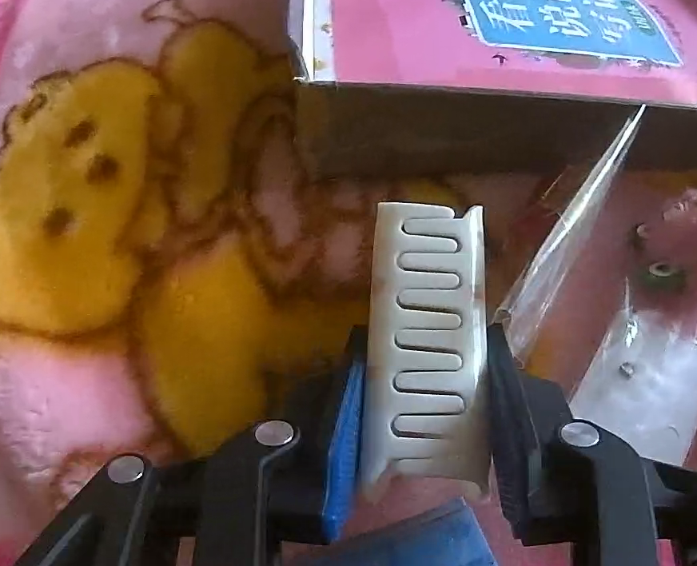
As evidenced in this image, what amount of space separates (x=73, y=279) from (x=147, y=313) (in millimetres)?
28

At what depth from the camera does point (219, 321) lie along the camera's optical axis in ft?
0.441

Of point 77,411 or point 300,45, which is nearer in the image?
point 77,411

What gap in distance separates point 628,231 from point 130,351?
0.544ft

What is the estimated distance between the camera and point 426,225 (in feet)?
0.388

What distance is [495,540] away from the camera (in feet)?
0.374

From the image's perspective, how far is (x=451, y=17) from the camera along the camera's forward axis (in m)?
0.204

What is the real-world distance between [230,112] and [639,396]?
166mm

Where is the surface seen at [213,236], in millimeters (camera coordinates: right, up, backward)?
(-41, 13, -146)

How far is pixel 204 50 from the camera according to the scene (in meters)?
0.186

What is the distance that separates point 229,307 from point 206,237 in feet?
0.080

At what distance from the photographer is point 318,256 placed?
146 millimetres

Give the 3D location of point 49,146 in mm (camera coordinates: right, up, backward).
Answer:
(-120, 48, -163)

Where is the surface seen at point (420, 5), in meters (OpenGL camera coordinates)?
(0.032, 0.134, -0.210)

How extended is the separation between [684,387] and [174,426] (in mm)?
144

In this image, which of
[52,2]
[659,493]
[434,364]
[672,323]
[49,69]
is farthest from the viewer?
[52,2]

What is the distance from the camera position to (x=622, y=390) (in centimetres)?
12.1

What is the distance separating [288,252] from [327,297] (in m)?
0.019

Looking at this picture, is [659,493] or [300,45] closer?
[659,493]

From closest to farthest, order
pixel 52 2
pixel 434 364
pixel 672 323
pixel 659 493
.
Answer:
1. pixel 659 493
2. pixel 434 364
3. pixel 672 323
4. pixel 52 2

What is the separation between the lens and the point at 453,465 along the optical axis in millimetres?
91

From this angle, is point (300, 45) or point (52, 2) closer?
point (300, 45)

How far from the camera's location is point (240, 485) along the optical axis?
0.069 meters
